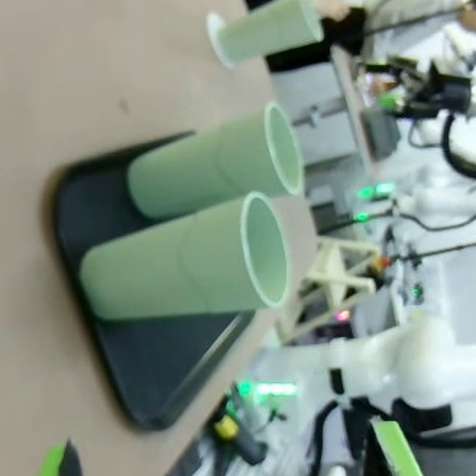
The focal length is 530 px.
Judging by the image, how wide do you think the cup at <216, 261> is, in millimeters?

72 mm

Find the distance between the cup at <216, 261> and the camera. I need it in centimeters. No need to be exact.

37 cm

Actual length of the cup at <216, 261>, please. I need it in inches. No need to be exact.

7 in

